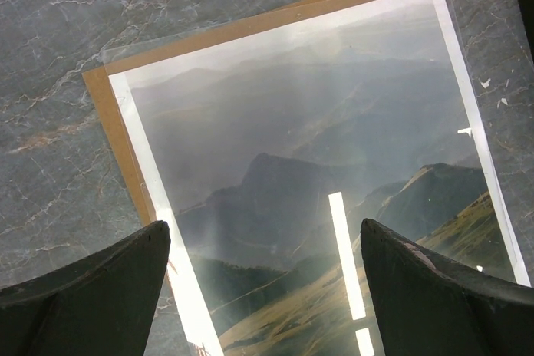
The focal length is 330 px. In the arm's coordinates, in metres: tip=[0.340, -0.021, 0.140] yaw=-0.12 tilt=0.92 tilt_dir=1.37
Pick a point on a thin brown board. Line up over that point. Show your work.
Thin brown board: at (105, 96)
Going straight down, the gripper lands at: (248, 212)
Error right in the image ~ -0.113 m
Error up in the image ~ 0.092 m
Image right, in the arm's axes = (cos(yaw), sin(yaw)) = (cos(-0.12), sin(-0.12)) = (0.993, -0.120)
Image up, in the arm's axes = (-sin(yaw), cos(yaw)) = (0.120, 0.993)
Move = error right * image right + error up * image up = -0.113 * (0.993, -0.120) + 0.092 * (0.120, 0.993) = (-0.101, 0.105) m
Target = tip + move = (0.340, -0.021) + (-0.101, 0.105) = (0.239, 0.084) m
Distance to move = sqrt((-0.101)**2 + 0.105**2) = 0.146 m
Lined up already (within 0.02 m)? 0.146 >= 0.02, so no
